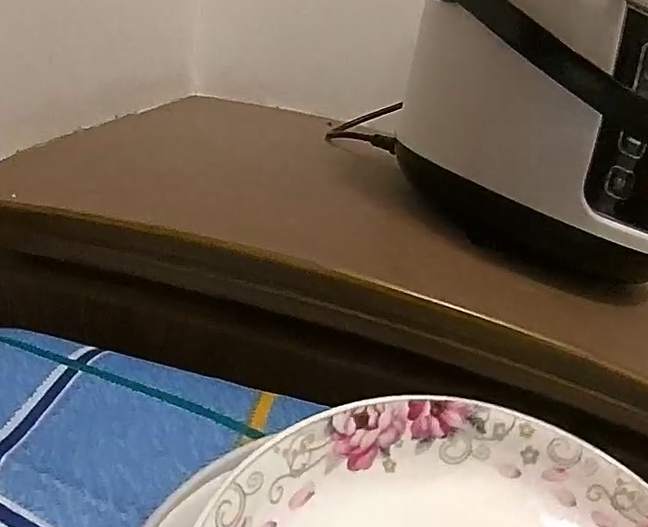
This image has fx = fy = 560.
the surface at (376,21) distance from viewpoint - 57.2 cm
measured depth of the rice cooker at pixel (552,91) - 26.5 cm
